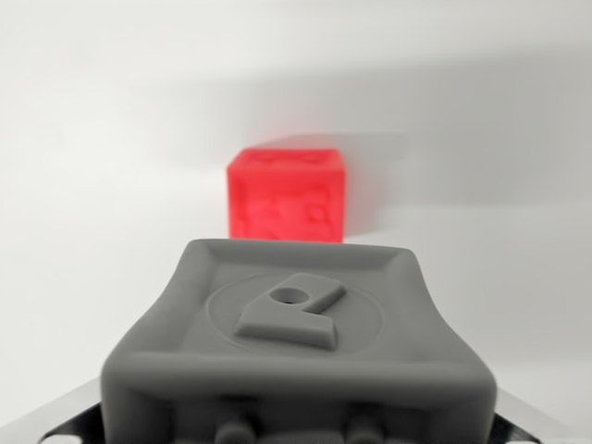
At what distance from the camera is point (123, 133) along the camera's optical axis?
0.852 ft

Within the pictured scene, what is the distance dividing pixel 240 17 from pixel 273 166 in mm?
85

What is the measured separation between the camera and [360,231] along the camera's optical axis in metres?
0.274

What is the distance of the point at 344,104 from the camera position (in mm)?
254

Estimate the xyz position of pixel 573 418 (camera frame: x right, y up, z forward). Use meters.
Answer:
(0.178, -0.128, 0.310)

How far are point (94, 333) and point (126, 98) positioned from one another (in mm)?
147

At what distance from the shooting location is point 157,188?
0.268 m

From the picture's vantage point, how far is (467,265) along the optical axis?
0.279m

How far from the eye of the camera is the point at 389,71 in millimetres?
249

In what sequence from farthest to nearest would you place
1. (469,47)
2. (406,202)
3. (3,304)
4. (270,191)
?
1. (3,304)
2. (406,202)
3. (469,47)
4. (270,191)

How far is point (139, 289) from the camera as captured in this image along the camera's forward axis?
0.938 feet

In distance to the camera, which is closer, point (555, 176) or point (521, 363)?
point (555, 176)

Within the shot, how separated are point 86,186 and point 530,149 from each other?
249 millimetres

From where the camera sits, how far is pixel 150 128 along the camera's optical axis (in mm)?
259

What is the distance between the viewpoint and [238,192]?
215mm

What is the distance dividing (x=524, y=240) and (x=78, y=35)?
0.270 meters

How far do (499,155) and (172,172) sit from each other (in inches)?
7.19

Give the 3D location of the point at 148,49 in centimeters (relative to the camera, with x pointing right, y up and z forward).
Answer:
(-8.1, 9.1, 24.7)

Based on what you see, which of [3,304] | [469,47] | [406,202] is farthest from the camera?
[3,304]

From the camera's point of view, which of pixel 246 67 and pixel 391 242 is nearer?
pixel 246 67

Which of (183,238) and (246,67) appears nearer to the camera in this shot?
(246,67)

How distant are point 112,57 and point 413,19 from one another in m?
0.158

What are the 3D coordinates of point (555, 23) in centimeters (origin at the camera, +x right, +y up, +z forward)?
(12.9, 10.2, 24.1)
